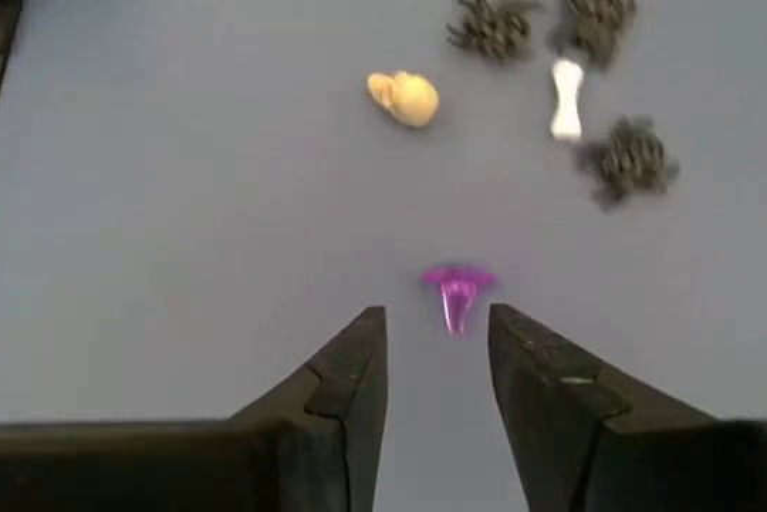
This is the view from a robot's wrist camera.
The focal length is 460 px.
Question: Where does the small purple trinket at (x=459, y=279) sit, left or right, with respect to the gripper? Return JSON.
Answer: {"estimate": "right"}

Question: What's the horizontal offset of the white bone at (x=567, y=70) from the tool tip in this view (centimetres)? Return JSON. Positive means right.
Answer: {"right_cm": 4.7}

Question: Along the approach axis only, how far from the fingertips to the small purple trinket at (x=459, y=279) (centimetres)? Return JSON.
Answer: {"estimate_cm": 4.4}

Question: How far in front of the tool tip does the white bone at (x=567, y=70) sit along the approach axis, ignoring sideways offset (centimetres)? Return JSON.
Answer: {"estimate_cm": 7.0}

